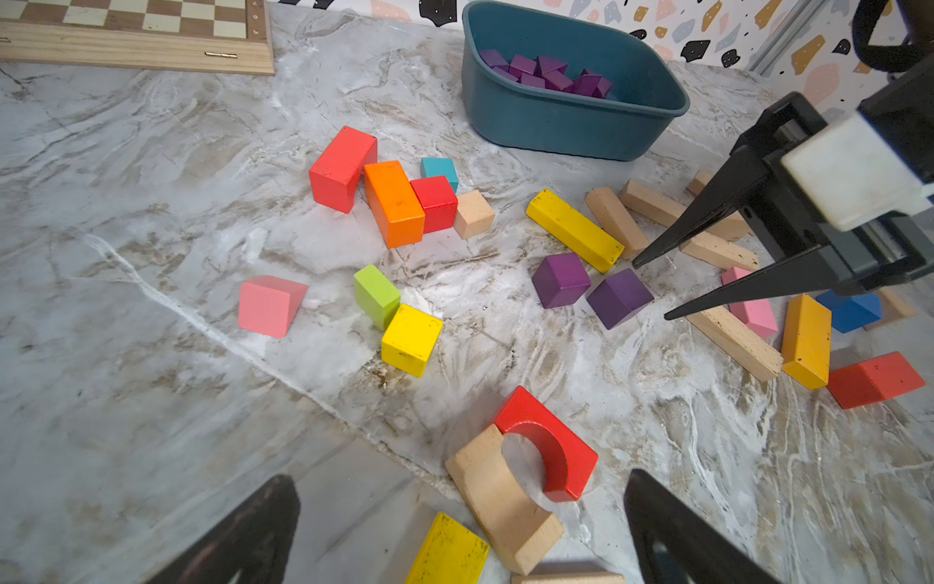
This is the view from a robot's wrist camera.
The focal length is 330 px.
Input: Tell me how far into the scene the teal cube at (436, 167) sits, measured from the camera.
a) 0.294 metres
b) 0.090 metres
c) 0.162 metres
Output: a
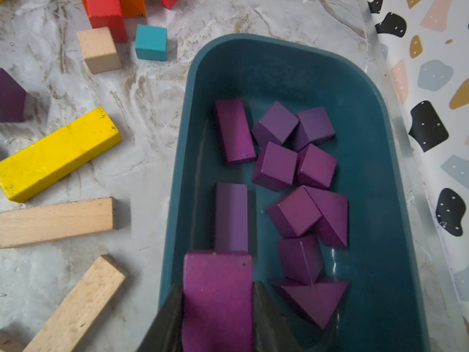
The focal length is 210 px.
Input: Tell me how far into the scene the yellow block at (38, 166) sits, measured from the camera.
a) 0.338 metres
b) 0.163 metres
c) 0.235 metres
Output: b
